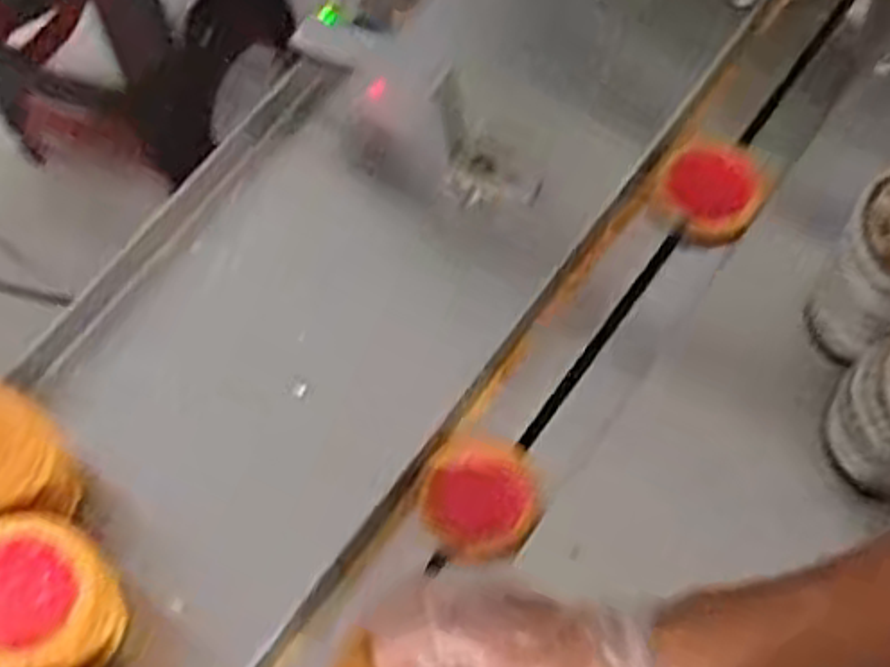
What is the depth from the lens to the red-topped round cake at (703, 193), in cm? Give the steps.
Edge pixels: (653, 195), (766, 195)
Physical size parallel to the image plane ~ 7.1 cm
Size in pixels = 766 - 653 = 113 px
Focal length ~ 1110 px
Distance from the camera = focal length * physical size / size in pixels = 1110 * 7.1 / 113 = 69.7 cm
